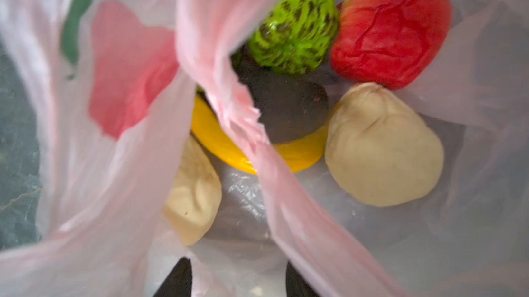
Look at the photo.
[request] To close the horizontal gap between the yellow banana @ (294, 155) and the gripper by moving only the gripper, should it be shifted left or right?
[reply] right
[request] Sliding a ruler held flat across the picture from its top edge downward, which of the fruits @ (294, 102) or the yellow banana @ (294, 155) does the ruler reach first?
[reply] the fruits
